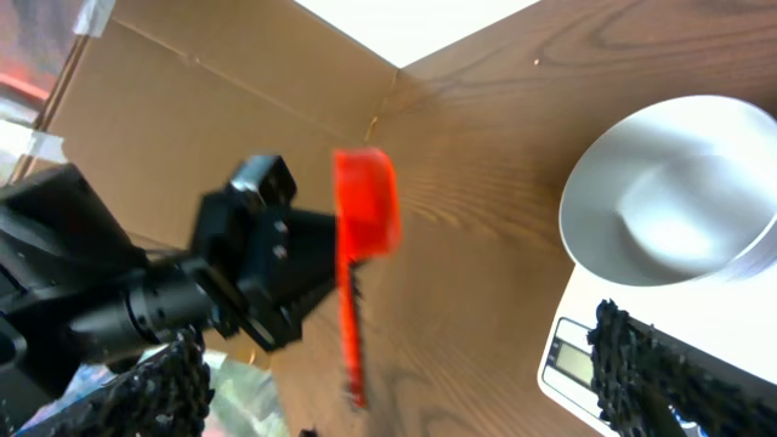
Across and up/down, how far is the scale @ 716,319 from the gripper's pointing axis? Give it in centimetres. 18.4 centimetres right / 7.1 centimetres down
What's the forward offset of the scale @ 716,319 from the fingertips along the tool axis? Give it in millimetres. 103 millimetres
